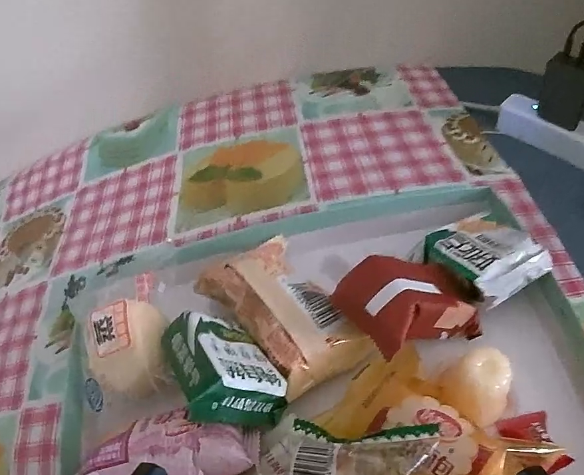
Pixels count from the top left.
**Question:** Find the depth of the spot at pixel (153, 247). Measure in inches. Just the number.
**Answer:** 12.4

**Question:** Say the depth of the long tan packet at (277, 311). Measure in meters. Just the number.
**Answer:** 0.201

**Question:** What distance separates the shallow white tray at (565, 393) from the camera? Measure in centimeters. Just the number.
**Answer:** 17.3

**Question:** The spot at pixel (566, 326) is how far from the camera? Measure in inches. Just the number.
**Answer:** 7.4

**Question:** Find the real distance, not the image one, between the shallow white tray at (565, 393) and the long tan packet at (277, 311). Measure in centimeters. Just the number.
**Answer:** 16.3

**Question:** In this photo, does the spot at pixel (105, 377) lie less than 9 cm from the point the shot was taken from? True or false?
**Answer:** false

